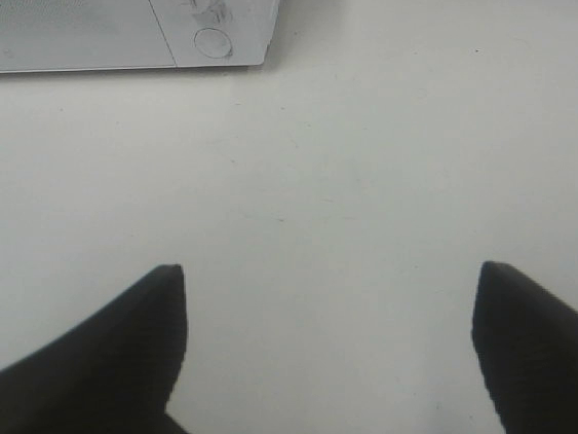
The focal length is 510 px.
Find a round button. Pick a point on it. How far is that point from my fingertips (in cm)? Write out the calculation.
Where the fingertips would meet: at (329, 300), depth ≈ 12.0 cm
Round button: at (213, 43), depth ≈ 50.9 cm
Forward = object depth - fingertip depth = 50.9 - 12.0 = 38.9 cm
Right of the fingertips ≈ -11.5 cm
Down from the fingertips ≈ -15.3 cm
Distance = √(forward² + right² + down²) = √(38.9² + (-11.5)² + (-15.3)²) = 43.4 cm
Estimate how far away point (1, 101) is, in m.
0.553
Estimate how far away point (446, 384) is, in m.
0.327
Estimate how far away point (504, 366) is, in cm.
10.4
